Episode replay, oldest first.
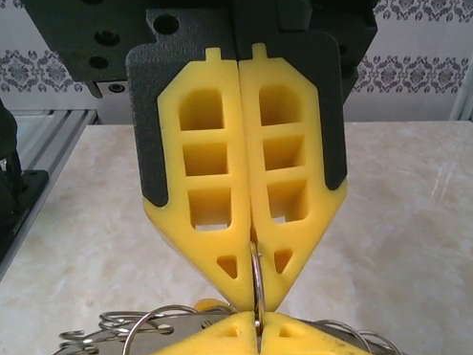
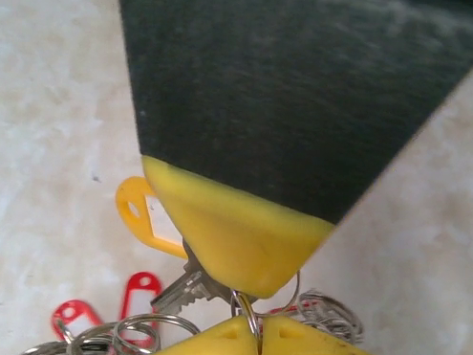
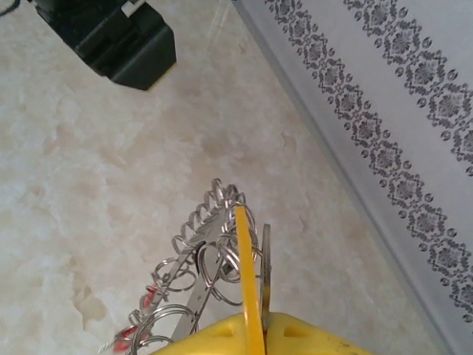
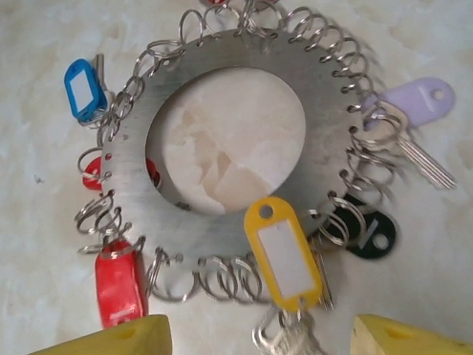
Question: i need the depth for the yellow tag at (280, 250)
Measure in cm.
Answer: 15.3 cm.

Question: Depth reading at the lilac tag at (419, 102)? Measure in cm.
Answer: 17.7 cm.

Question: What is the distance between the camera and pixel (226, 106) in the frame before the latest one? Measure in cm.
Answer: 63.3 cm.

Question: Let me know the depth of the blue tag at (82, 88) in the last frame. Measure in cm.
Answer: 24.7 cm.

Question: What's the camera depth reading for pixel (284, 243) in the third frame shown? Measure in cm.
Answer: 53.2 cm.

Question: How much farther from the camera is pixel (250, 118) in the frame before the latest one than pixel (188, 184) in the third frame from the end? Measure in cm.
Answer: 57.8 cm.

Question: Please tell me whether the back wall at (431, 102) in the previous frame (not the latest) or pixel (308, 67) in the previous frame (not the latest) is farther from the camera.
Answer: Pixel (308, 67) in the previous frame (not the latest).

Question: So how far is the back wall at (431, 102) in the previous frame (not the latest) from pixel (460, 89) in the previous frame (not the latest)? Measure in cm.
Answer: 4.3 cm.

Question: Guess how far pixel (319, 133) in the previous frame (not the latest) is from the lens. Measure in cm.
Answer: 69.1 cm.

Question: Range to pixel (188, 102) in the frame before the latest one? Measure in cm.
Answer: 60.7 cm.

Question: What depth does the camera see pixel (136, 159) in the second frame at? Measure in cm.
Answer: 27.8 cm.

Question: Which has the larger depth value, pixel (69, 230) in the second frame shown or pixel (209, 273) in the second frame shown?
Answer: Pixel (69, 230) in the second frame shown.

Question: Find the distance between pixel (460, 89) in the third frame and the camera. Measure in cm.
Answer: 48.9 cm.

